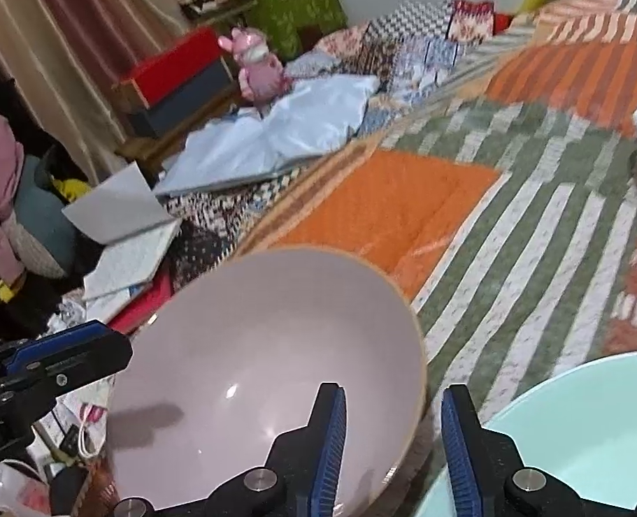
From the lens, the white cloth located at (276, 132) is about 74 cm away.
The straight-line distance between the pink bowl located at (262, 376) and the pink toy located at (259, 62) is 94 cm.
Between pixel (238, 382) and pixel (288, 18), the distance is 151 cm.
